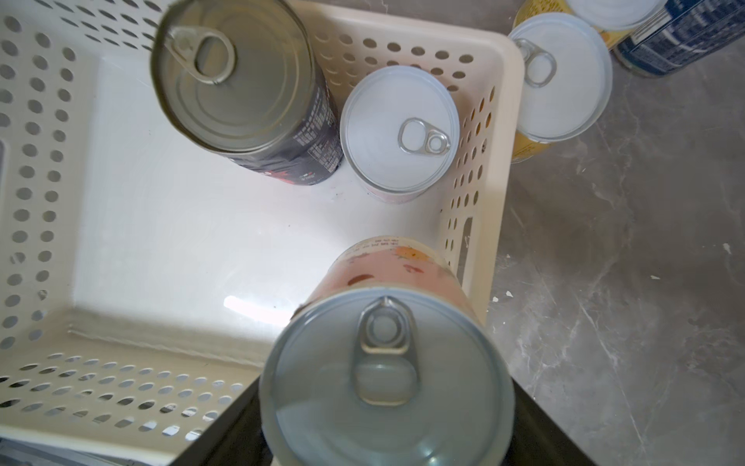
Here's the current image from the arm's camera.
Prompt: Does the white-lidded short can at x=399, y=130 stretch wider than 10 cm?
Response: no

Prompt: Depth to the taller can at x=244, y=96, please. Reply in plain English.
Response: From the viewpoint of this photo, the taller can at x=244, y=96 is 12.1 cm away.

